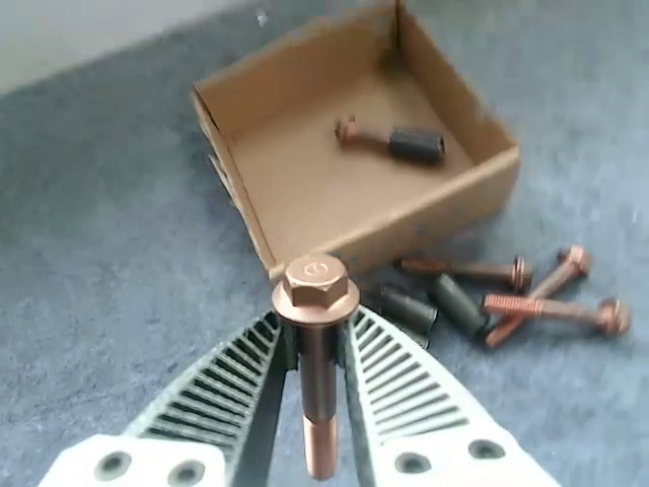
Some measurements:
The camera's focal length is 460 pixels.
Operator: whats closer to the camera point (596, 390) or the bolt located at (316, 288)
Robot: The bolt located at (316, 288).
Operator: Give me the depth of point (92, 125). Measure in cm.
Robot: Approximately 38.1 cm.
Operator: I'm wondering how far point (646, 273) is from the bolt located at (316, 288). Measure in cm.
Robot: Approximately 23.5 cm.
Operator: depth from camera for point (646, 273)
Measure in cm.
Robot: Approximately 25.7 cm.
